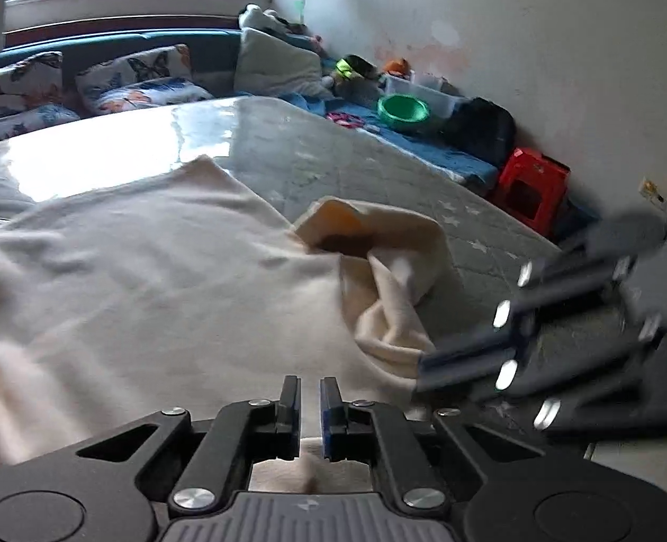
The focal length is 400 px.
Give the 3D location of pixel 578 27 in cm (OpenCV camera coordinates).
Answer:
(124.6, -124.0, 140.6)

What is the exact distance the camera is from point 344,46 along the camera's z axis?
2369 millimetres

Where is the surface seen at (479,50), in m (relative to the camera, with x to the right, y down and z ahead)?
(0.812, -1.217, 1.814)

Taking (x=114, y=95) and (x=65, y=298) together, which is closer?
(x=65, y=298)

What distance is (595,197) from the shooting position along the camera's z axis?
1.665 metres

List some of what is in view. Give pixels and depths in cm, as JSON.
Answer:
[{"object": "red stool", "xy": [530, 183], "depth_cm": 163.9}, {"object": "grey table", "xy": [334, 156], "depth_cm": 49.3}, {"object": "cream garment", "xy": [123, 278], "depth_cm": 22.7}, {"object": "bunched sleeve", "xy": [387, 257], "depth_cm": 28.0}, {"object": "green bowl", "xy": [403, 109], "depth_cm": 190.2}]

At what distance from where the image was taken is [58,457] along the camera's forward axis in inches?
2.22

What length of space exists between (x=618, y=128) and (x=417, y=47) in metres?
1.236

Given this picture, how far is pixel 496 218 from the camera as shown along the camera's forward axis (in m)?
0.461

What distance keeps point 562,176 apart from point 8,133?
2326 millimetres

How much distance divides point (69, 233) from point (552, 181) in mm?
1840

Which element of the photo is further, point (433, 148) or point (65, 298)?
point (433, 148)

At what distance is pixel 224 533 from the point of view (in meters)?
0.048

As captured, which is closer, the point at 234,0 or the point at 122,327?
the point at 122,327

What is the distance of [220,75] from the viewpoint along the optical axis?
195.0cm

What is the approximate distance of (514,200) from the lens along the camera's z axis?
1.720m

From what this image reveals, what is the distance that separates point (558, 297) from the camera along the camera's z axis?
15.7 centimetres

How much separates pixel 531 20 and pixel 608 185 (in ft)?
3.069
